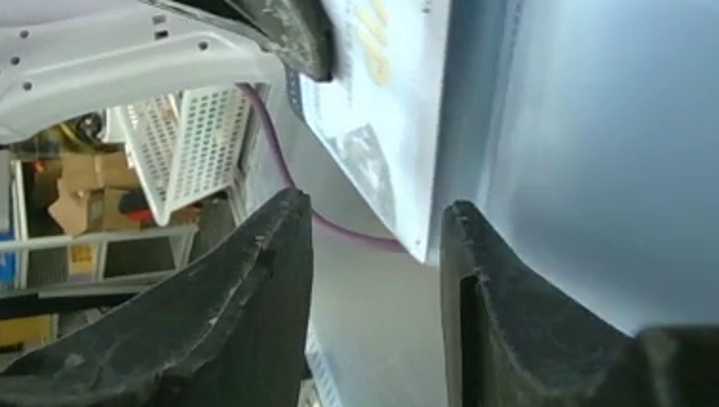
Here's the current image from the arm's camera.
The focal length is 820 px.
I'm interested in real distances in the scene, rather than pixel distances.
The distance of the spot at <419, 56> from the spot at <0, 67> is about forty-one centimetres.
Comparing the spot at <23, 251> and the spot at <419, 56>, the smaller distance from the camera belongs to the spot at <419, 56>.
The distance from the camera to the spot at <0, 67> is forty-eight centimetres.
The range from the camera to the spot at <600, 253> is thirteen centimetres.
Looking at the spot at <417, 84> and the spot at <109, 189>, what sits nearer the lens is the spot at <417, 84>.
The estimated distance from the spot at <23, 251> to the spot at <109, 189> is sixty-nine centimetres.
As far as I can tell, the spot at <476, 124> is fourteen centimetres from the camera.
From the spot at <417, 84> to the spot at <600, 253> it is four centimetres.
